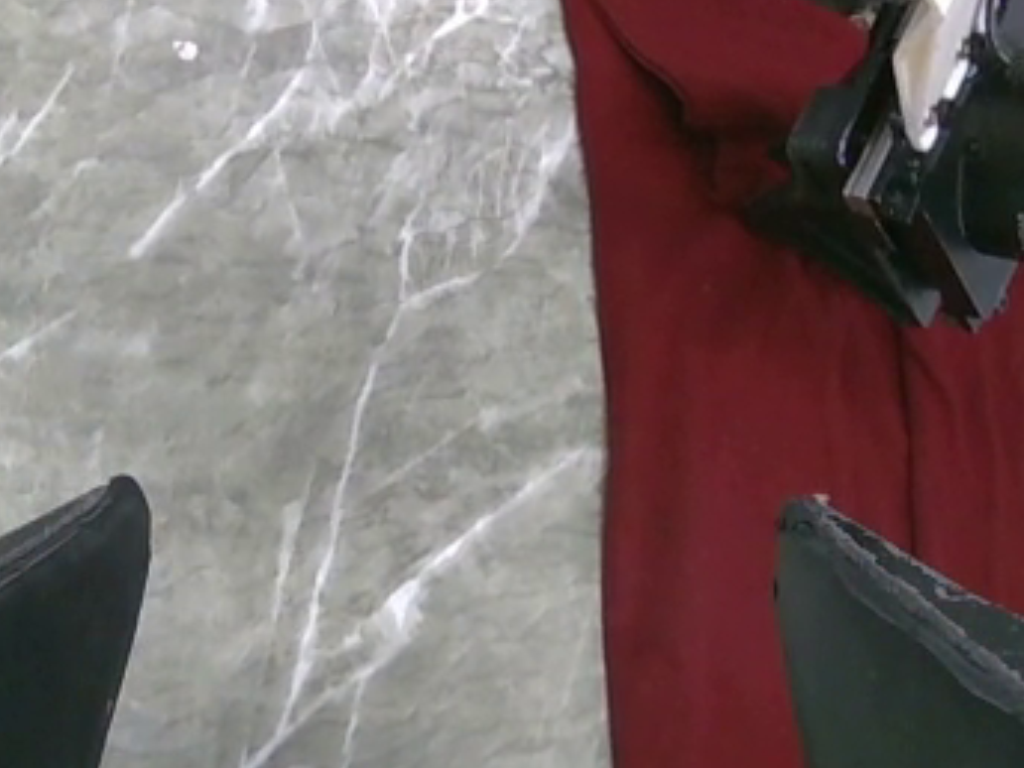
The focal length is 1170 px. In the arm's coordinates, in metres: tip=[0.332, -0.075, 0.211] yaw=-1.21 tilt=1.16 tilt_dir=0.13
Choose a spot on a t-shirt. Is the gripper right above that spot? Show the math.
T-shirt: pixel (745, 465)
Where the gripper would land: (151, 584)
Gap right in the image: about 0.200 m
Gap up in the image: about 0.049 m
Image right, in the arm's axes = (cos(yaw), sin(yaw)) = (cos(-1.21), sin(-1.21)) = (0.353, -0.936)
Image up, in the arm's axes = (-sin(yaw), cos(yaw)) = (0.936, 0.353)
Move = gap right * image right + gap up * image up = 0.200 * (0.353, -0.936) + 0.049 * (0.936, 0.353) = (0.116, -0.170) m
New position = tip + move = (0.332, -0.075) + (0.116, -0.170) = (0.448, -0.245) m
Length of the move = sqrt(0.116^2 + (-0.170)^2) = 0.206 m
Lined up (within 0.02 m)? 0.206 >= 0.02, so no
